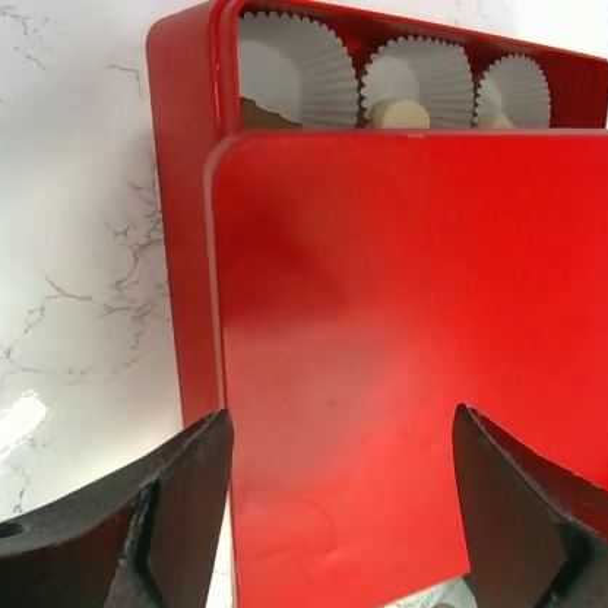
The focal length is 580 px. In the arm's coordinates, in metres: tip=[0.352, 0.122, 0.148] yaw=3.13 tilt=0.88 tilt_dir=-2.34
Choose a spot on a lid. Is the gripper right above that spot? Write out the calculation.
Lid: at (553, 281)
Going straight down, the gripper lands at: (277, 394)
Offset right in the picture ≈ 0.100 m
Offset up in the picture ≈ 0.026 m
Picture right, in the arm's axes = (cos(yaw), sin(yaw)) = (cos(3.13), sin(3.13)) = (-1.000, 0.012)
Picture up, in the arm's axes = (-sin(yaw), cos(yaw)) = (-0.012, -1.000)
Move = offset right × picture right + offset up × picture up = 0.100 × (-1.000, 0.012) + 0.026 × (-0.012, -1.000) = (-0.100, -0.025) m
Goal = tip + move = (0.352, 0.122) + (-0.100, -0.025) = (0.252, 0.097) m
Length of the move = √((-0.100)² + (-0.025)²) = 0.103 m
Lined up (within 0.02 m)? 0.103 ≥ 0.02, so no
